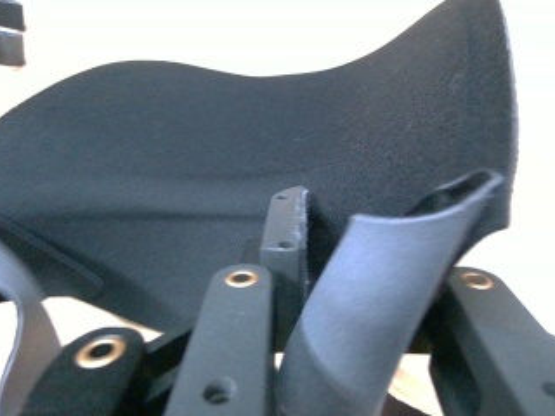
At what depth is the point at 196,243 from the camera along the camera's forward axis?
156mm

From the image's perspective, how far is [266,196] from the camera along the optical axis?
0.156 metres

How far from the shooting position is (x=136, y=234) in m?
0.166

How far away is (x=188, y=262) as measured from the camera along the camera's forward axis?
0.154 m

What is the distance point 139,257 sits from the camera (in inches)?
6.36

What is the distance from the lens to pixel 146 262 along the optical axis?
16.0cm

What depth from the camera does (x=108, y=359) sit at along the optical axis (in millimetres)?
56

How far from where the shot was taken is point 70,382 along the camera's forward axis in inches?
2.04

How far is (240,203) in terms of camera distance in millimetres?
157

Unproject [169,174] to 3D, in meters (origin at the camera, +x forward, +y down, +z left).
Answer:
(0.175, -0.015, 0.048)
